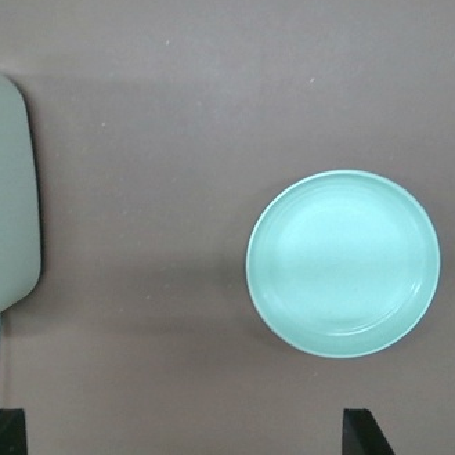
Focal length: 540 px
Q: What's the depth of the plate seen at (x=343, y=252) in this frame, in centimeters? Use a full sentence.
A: The estimated depth of the plate seen at (x=343, y=252) from the camera is 57.2 centimeters.
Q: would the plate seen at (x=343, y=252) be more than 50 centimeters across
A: no
